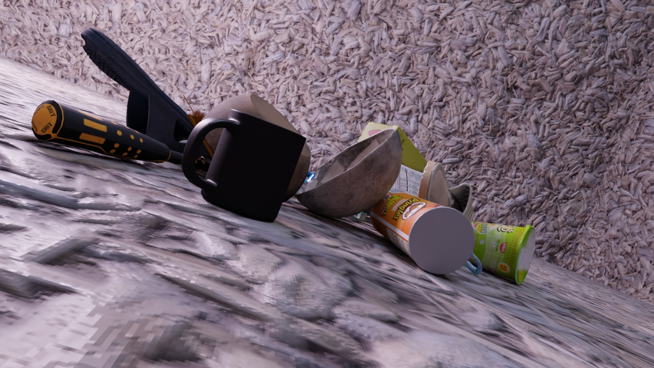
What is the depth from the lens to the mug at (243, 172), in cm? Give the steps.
Edge pixels: (186, 143), (290, 182)
Actual span parallel to the image plane ≈ 10.6 cm
Span in the image = √((290 - 186)² + (182 - 143)²) = 111 px
Focal length ≈ 470 px
Distance from the camera = focal length × actual span / span in the image = 470 × 10.6 / 111 = 44.9 cm
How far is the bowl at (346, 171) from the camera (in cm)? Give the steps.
Edge pixels: (301, 204), (399, 135)
Actual span parallel to the image plane ≈ 17.6 cm
Span in the image = √((399 - 301)² + (204 - 135)²) = 120 px
Distance from the camera = focal length × actual span / span in the image = 470 × 17.6 / 120 = 68.9 cm
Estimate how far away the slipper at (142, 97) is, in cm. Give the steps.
Edge pixels: (80, 36), (185, 141)
Actual span parallel to the image plane ≈ 21.2 cm
Span in the image = √((185 - 80)² + (141 - 36)²) = 148 px
Distance from the camera = focal length × actual span / span in the image = 470 × 21.2 / 148 = 67.3 cm
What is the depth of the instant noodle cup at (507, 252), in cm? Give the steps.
Edge pixels: (473, 252), (534, 252)
Actual span parallel to the image plane ≈ 10.3 cm
Span in the image = 534 - 473 = 61 px
Distance from the camera = focal length × actual span / span in the image = 470 × 10.3 / 61 = 79.4 cm
